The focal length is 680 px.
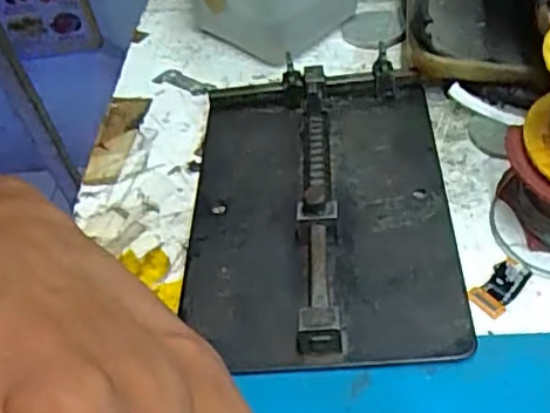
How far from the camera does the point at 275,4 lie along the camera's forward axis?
266 mm

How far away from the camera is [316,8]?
273 mm

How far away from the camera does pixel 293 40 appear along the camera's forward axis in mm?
272

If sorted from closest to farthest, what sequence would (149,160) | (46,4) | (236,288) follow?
(236,288)
(149,160)
(46,4)

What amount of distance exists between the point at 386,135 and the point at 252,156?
4.7 centimetres

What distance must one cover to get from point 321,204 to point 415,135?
5.4cm

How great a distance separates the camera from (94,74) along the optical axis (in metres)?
1.566

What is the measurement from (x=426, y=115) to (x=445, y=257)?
66mm

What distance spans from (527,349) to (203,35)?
193 millimetres

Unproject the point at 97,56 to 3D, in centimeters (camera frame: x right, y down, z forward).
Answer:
(-39.1, -33.2, 155.5)

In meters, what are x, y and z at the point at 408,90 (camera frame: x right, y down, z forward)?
(0.049, -0.042, 0.246)

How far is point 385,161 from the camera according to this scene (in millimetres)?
224

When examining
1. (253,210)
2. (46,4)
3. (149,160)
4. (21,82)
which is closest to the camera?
(253,210)

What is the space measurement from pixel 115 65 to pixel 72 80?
0.368 feet

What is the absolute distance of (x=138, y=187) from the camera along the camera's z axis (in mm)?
235

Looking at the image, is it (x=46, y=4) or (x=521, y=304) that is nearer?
(x=521, y=304)

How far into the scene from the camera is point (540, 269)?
18.9cm

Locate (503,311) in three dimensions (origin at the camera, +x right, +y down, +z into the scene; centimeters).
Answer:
(6.2, 2.9, 18.2)

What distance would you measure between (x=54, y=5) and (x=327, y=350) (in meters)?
1.504

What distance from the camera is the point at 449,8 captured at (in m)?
0.255

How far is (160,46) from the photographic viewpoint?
0.306 m

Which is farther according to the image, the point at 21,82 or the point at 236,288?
the point at 21,82

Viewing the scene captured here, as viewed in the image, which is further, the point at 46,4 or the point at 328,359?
the point at 46,4
